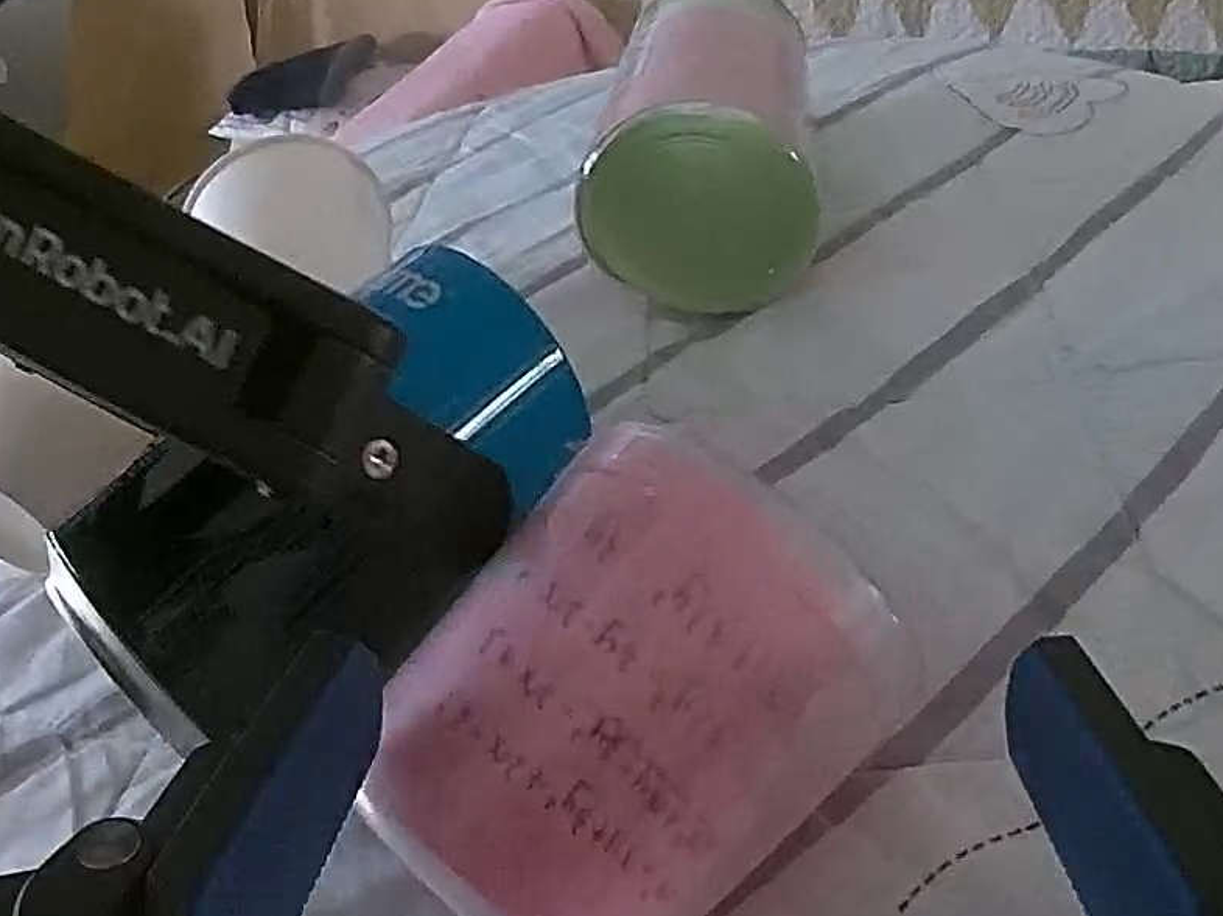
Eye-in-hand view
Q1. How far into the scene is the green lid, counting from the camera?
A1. 247 millimetres

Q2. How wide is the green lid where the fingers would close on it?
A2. 63 millimetres

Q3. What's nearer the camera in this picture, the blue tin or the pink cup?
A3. the pink cup

